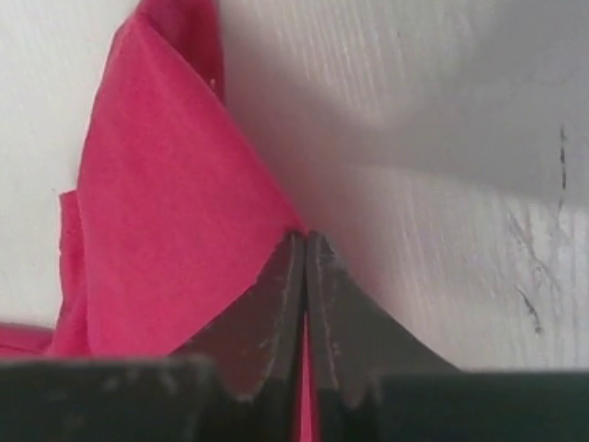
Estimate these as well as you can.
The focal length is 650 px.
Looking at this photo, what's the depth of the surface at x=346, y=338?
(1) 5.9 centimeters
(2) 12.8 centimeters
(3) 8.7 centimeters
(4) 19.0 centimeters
(3)
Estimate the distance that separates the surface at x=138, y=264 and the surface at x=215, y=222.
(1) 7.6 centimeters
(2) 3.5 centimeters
(2)
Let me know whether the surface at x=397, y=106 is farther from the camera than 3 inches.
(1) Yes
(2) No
(1)
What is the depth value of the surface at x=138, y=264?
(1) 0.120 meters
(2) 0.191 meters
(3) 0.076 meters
(2)
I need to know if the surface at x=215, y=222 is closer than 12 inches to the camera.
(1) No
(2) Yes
(2)
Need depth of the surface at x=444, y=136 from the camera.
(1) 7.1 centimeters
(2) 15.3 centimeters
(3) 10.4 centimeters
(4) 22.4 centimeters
(2)
